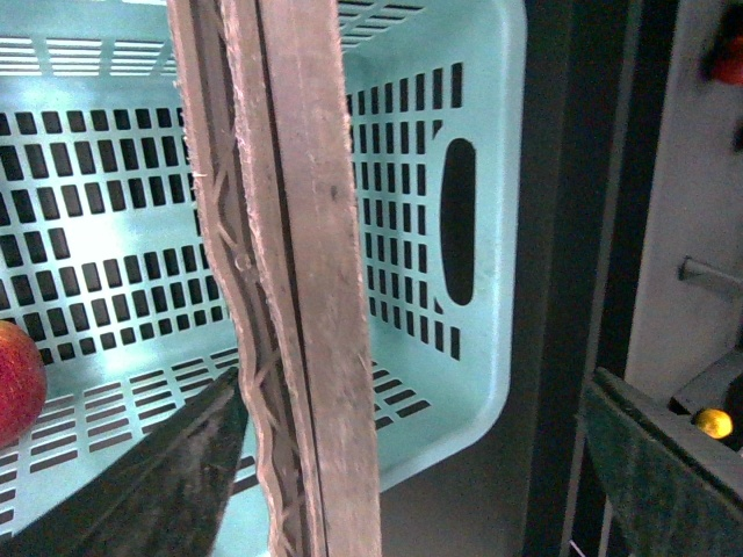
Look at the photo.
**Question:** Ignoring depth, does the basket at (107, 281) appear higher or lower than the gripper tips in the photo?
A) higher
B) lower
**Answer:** A) higher

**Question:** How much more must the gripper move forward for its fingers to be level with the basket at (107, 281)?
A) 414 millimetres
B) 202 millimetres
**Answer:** B) 202 millimetres

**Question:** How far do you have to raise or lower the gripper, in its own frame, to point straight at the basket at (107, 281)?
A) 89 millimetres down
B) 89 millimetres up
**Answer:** A) 89 millimetres down

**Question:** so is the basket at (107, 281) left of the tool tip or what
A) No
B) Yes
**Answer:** B) Yes

